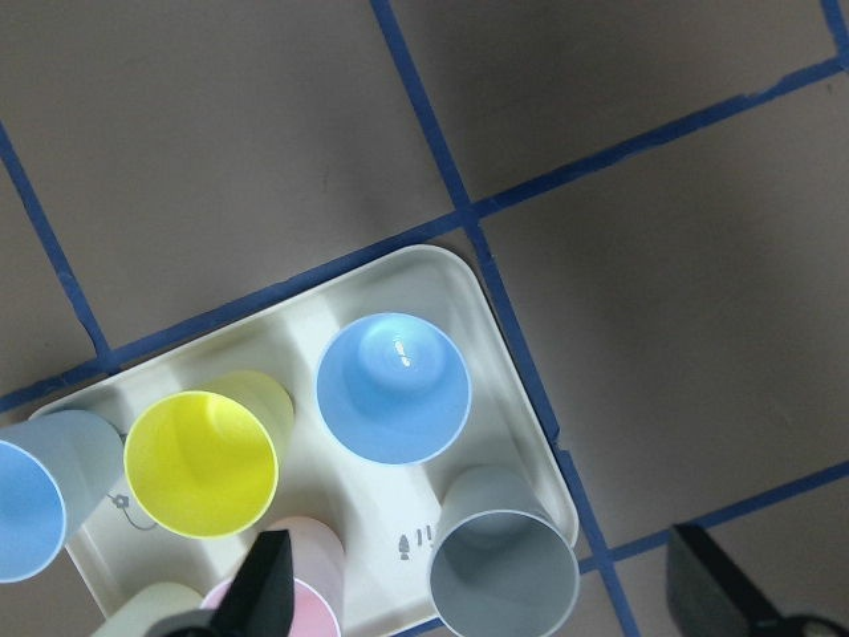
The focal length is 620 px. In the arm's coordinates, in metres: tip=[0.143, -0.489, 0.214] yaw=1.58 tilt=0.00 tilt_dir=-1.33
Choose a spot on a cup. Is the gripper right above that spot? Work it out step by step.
Cup: at (60, 458)
Where the gripper would land: (456, 400)
Error right in the picture: about -0.202 m
Error up in the picture: about -0.026 m
Picture right, in the arm's axes = (cos(yaw), sin(yaw)) = (cos(1.58), sin(1.58)) = (-0.009, 1.000)
Picture up, in the arm's axes = (-sin(yaw), cos(yaw)) = (-1.000, -0.009)
Move = error right * picture right + error up * picture up = -0.202 * (-0.009, 1.000) + (-0.026) * (-1.000, -0.009) = (0.028, -0.202) m
Target = tip + move = (0.143, -0.489) + (0.028, -0.202) = (0.171, -0.691) m
Length of the move = sqrt(0.028^2 + (-0.202)^2) = 0.204 m
Lined up (within 0.02 m)? 0.204 >= 0.02, so no
